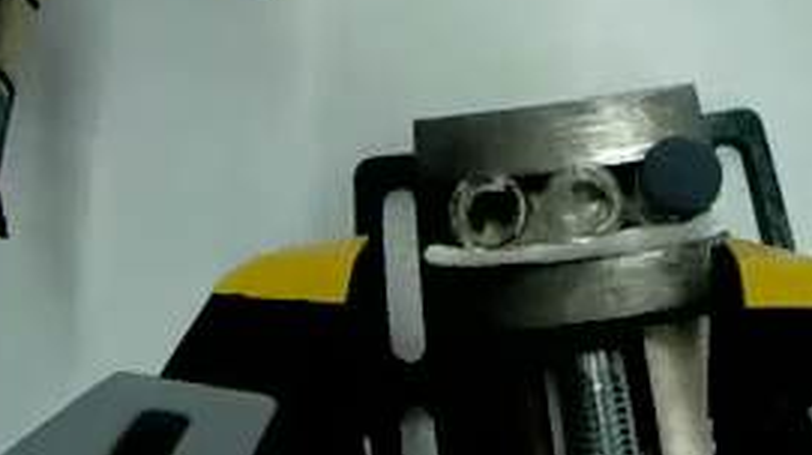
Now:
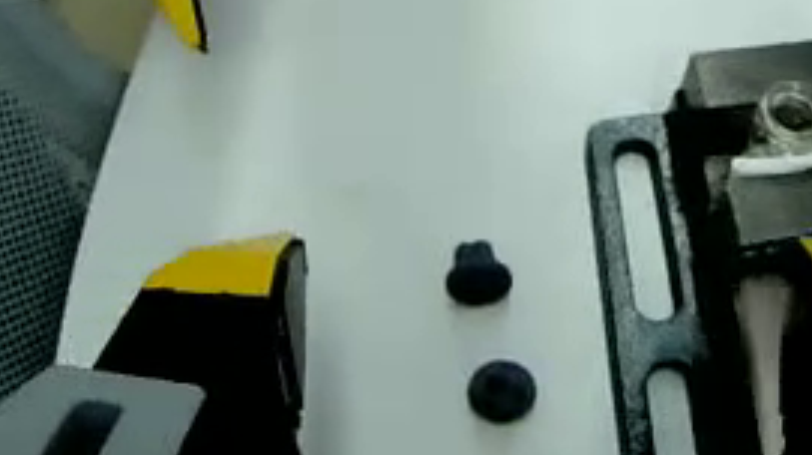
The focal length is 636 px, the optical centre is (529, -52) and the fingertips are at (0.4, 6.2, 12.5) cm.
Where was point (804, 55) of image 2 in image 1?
[547, 124]
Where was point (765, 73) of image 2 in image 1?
[489, 147]
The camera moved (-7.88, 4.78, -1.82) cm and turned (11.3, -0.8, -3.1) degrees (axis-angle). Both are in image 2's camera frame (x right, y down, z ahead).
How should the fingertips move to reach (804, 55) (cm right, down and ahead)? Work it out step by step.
Same point in image 1: (547, 124)
Lens distortion: too large to triangulate
Depth ≈ 17.3 cm
Right of the camera ≈ 8.1 cm
Down from the camera ≈ 3.1 cm
From the fingertips = (right, down, depth) - fingertips = (8.1, 3.1, 17.3) - (0.4, 6.2, 12.5) = (7.7, -3.1, 4.8) cm
If I closed now, would that point be between the fingertips? no
